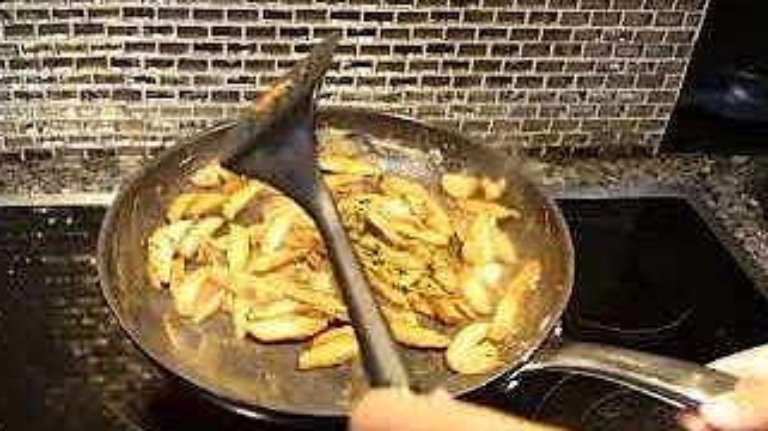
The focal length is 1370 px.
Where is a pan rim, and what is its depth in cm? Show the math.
Location: (336, 415)
Endpoints: (101, 271), (570, 266)
Span in the image = √((570 − 101)² + (271 − 266)²) = 469 px
Actual span ≈ 29.2 cm
Depth = focal length × actual span ÷ span in the image = 1370 × 29.2 ÷ 469 = 85.3 cm
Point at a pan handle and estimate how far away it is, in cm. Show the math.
Location: (635, 372)
Endpoints: (537, 353), (733, 389)
Span in the image = √((733 − 537)² + (389 − 353)²) = 199 px
Actual span ≈ 11.7 cm
Depth = focal length × actual span ÷ span in the image = 1370 × 11.7 ÷ 199 = 80.5 cm
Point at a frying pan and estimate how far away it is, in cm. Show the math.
Location: (343, 386)
Endpoints: (99, 266), (730, 377)
Span in the image = √((730 − 99)² + (377 − 266)²) = 641 px
Actual span ≈ 43.9 cm
Depth = focal length × actual span ÷ span in the image = 1370 × 43.9 ÷ 641 = 93.8 cm
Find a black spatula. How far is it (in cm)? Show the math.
Location: (300, 178)
Endpoints: (271, 89), (388, 386)
Span in the image = √((388 − 271)² + (386 − 89)²) = 319 px
Actual span ≈ 20.3 cm
Depth = focal length × actual span ÷ span in the image = 1370 × 20.3 ÷ 319 = 87.2 cm
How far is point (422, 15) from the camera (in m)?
1.073
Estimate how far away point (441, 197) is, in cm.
106.5
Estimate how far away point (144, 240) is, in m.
1.017
